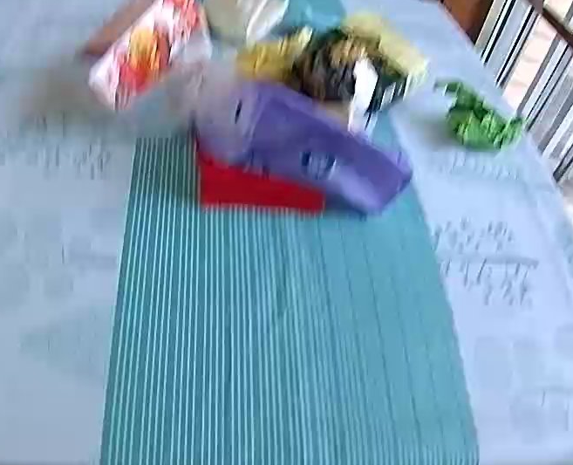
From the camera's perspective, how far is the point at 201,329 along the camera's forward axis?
0.298 meters

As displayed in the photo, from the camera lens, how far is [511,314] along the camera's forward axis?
14.47 inches

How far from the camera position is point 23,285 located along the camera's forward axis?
0.289m

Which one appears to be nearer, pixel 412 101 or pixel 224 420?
pixel 224 420

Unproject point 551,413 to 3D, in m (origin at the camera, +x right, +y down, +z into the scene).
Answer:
(0.188, 0.111, 0.325)

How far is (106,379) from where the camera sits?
0.868ft

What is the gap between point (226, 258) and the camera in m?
0.334

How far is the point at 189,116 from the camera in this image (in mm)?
406

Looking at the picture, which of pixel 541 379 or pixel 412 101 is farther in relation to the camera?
pixel 412 101

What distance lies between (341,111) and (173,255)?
184mm

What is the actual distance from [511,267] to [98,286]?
30.2 cm

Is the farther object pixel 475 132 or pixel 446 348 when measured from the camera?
pixel 475 132

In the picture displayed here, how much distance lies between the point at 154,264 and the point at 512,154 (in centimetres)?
36.6

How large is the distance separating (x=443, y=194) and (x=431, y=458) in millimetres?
214

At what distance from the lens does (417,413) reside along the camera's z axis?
1.001 feet

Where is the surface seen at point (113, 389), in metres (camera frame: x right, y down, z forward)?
(-0.089, 0.081, 0.262)

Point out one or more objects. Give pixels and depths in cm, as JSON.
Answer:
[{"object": "purple packet", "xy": [309, 149], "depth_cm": 35.5}, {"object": "red-and-white snack bag", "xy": [148, 45], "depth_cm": 39.0}, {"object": "green crumpled scrap", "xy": [479, 119], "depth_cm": 47.3}]

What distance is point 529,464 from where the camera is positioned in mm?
299
